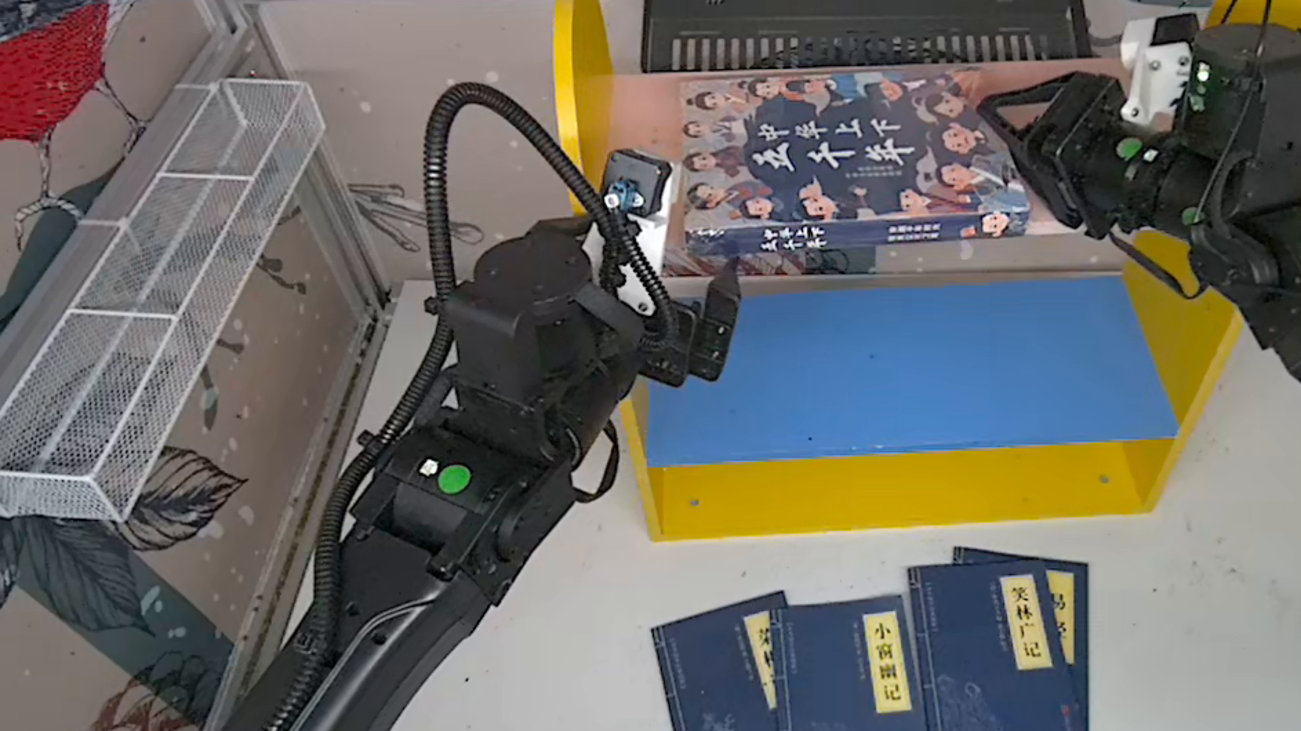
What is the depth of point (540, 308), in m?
0.475
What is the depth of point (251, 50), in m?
0.976
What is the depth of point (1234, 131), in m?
0.543
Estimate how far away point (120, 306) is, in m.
0.779
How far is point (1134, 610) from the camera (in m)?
0.964
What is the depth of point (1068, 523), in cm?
102.4
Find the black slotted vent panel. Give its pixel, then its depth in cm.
(696, 24), 94.9 cm
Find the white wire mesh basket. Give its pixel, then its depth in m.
(106, 389), 0.734 m
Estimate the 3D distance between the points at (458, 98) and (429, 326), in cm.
82.7
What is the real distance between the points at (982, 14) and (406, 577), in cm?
74.1
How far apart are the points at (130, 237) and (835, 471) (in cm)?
65.0
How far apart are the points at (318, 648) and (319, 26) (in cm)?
76.8
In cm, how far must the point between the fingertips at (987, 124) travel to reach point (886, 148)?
7.4
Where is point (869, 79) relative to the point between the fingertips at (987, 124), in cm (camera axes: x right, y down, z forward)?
-8.1, -4.7, 5.1
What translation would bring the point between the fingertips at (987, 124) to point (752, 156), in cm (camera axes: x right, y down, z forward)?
-16.8, 2.5, -0.8
